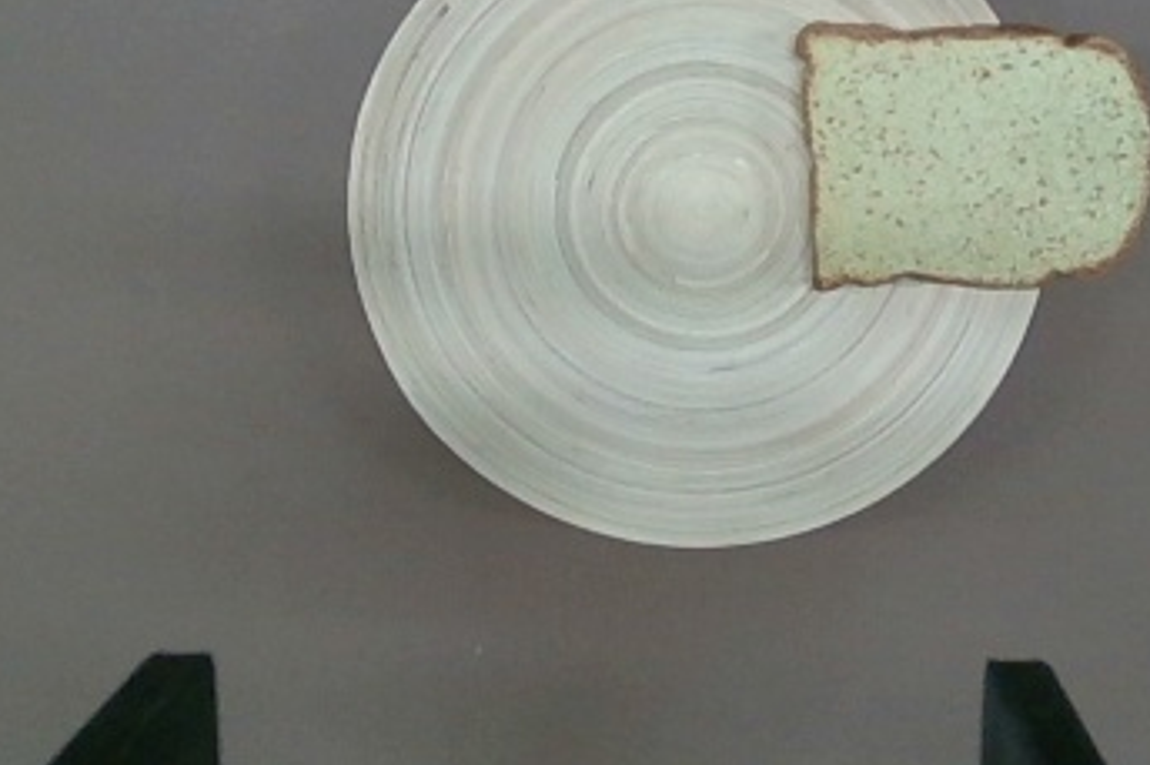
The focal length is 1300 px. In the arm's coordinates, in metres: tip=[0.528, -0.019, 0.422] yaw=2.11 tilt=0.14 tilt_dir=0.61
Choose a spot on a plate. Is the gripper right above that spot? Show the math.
Plate: at (616, 262)
Spot straight below the gripper: (655, 126)
Error right in the image ≈ -0.019 m
Error up in the image ≈ -0.061 m
Image right, in the arm's axes = (cos(yaw), sin(yaw)) = (cos(2.11), sin(2.11)) = (-0.513, 0.858)
Image up, in the arm's axes = (-sin(yaw), cos(yaw)) = (-0.858, -0.513)
Move = error right × image right + error up × image up = -0.019 × (-0.513, 0.858) + (-0.061) × (-0.858, -0.513) = (0.062, 0.015) m
Goal = tip + move = (0.528, -0.019) + (0.062, 0.015) = (0.590, -0.004) m
Distance to move = √(0.062² + 0.015²) = 0.064 m
Lined up (within 0.02 m)? 0.064 ≥ 0.02, so no
